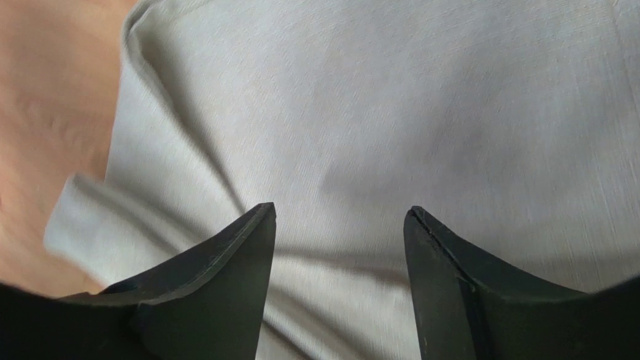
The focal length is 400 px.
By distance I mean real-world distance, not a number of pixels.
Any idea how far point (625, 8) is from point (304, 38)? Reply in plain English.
It's about 11 centimetres.
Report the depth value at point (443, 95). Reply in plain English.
15 centimetres or so.
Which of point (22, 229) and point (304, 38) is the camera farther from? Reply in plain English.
The farther one is point (22, 229).
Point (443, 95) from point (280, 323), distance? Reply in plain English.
Straight line: 14 centimetres.
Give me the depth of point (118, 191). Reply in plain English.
Estimated at 22 centimetres.
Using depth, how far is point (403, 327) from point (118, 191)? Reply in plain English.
Close to 16 centimetres.
